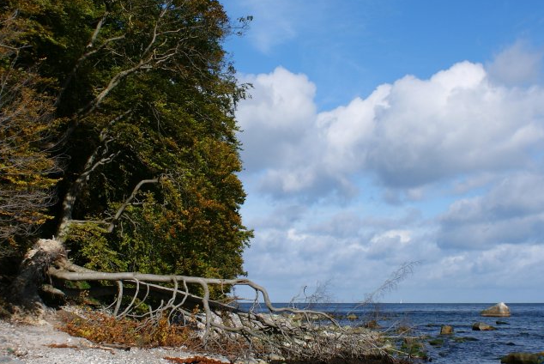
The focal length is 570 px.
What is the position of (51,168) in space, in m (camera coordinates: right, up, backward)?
(-6.74, 0.41, -17.50)

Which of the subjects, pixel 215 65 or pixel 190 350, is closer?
pixel 190 350

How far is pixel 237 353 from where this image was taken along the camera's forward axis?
17.3 meters

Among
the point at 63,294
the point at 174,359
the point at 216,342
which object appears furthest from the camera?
the point at 63,294

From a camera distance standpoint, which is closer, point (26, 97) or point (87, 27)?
point (26, 97)

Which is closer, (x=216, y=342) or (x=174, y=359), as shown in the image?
(x=174, y=359)

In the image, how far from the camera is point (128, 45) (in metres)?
23.2

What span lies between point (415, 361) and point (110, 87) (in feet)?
53.8

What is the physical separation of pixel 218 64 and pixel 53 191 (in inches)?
349

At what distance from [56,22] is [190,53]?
216 inches

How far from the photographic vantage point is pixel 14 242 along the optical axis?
15659mm

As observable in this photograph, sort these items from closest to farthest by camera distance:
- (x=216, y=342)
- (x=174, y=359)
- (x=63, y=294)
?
(x=174, y=359), (x=216, y=342), (x=63, y=294)

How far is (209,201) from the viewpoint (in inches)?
789

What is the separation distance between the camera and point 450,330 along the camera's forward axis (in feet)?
141

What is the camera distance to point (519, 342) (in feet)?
118

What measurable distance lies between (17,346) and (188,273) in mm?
7340

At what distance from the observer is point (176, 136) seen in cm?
2316

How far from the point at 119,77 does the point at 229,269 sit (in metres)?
8.43

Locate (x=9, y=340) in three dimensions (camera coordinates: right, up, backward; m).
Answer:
(-6.60, -3.98, -14.50)

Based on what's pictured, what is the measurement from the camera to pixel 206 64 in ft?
80.2

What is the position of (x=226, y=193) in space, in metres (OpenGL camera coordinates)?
(-1.70, -0.42, -21.22)

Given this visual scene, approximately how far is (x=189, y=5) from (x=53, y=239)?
33.6 ft

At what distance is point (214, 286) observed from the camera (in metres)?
19.7
